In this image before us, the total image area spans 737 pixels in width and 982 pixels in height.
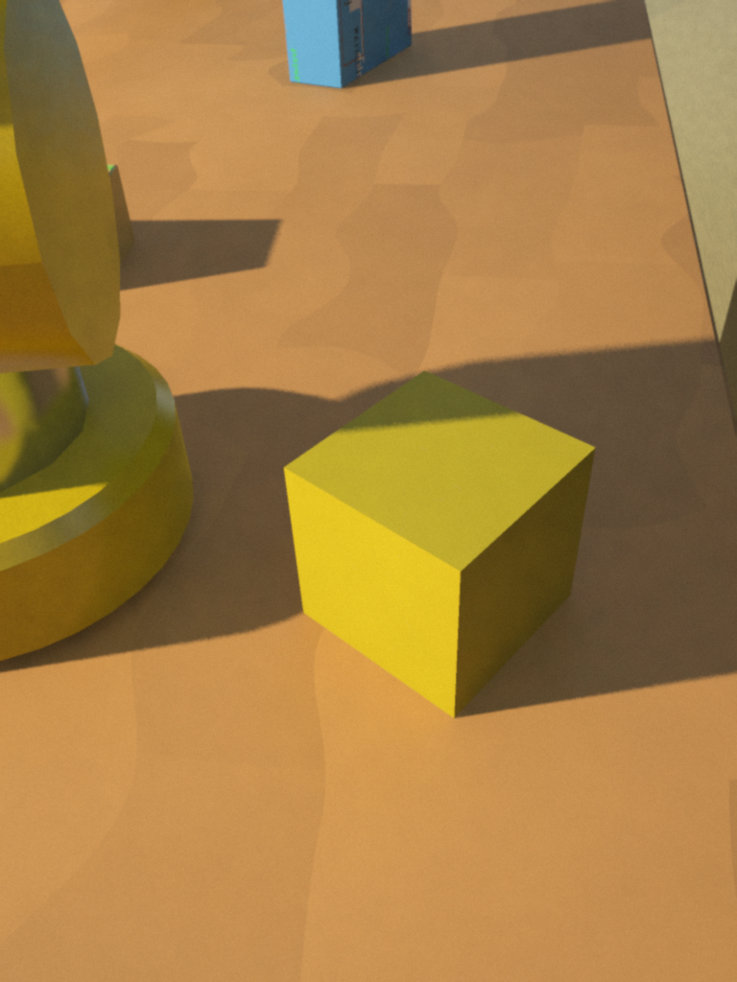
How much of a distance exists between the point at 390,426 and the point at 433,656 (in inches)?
2.01

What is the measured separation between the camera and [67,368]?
21.0cm

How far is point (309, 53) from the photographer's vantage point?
1.689ft

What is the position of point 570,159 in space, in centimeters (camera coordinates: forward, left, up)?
(42.5, -9.8, 16.1)

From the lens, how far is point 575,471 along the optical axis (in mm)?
183

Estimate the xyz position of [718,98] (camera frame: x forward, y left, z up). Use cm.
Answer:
(268.7, -107.3, 120.6)

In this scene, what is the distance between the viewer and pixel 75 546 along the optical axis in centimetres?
19.6

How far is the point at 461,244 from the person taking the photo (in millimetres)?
362

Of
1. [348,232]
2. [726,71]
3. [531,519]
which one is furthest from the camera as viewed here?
[726,71]

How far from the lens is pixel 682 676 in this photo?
0.649ft

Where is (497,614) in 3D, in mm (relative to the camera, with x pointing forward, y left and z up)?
(185, -27, -26)

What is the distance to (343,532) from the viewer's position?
0.599 ft

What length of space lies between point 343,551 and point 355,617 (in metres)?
0.02

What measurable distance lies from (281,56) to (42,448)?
46.3cm

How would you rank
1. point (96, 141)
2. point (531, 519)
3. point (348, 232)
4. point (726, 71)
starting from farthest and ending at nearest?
point (726, 71) → point (348, 232) → point (96, 141) → point (531, 519)

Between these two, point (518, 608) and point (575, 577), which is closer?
point (518, 608)

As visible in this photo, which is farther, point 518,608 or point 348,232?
point 348,232

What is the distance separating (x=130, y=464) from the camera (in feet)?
0.68

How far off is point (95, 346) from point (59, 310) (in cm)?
2.4

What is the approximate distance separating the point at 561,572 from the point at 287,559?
7.1 cm

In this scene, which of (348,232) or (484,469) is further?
(348,232)

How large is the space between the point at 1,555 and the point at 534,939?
0.13m

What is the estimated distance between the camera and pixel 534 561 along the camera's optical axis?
0.19m
